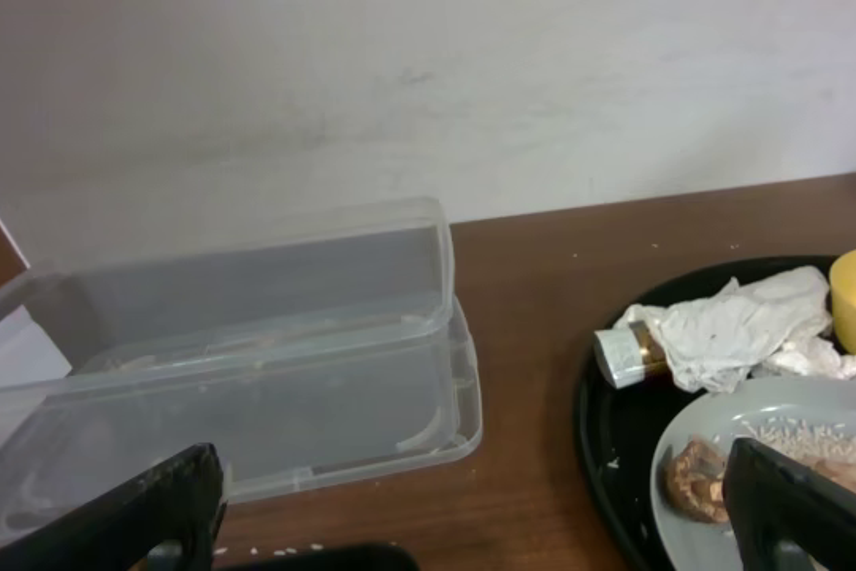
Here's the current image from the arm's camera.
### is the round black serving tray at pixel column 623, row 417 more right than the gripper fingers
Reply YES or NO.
YES

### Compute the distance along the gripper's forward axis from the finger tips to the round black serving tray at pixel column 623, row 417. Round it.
18 cm

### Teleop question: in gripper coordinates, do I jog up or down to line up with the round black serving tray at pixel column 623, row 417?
down

